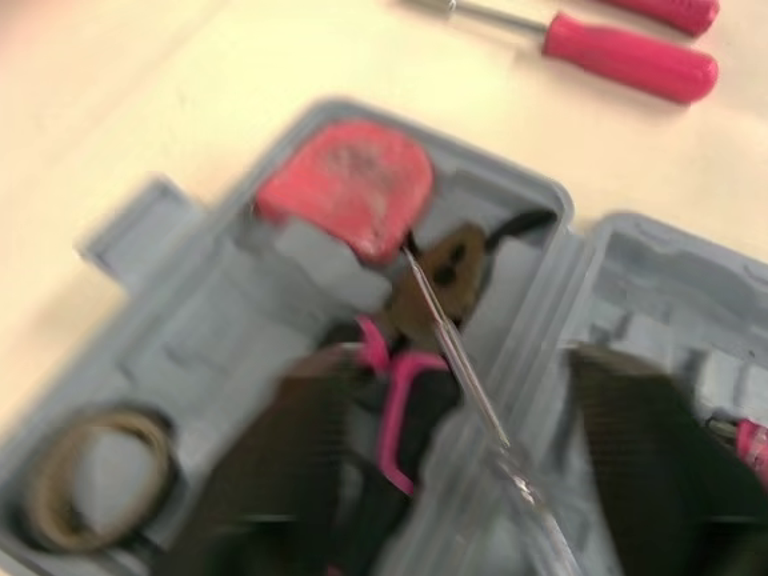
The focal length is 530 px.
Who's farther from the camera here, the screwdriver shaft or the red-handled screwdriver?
The red-handled screwdriver.
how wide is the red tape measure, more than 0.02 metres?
Yes.
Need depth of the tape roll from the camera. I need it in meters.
Approx. 0.154 metres.
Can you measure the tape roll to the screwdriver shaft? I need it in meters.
Approx. 0.117 metres.
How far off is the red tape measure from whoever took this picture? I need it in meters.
Approx. 0.199 metres.
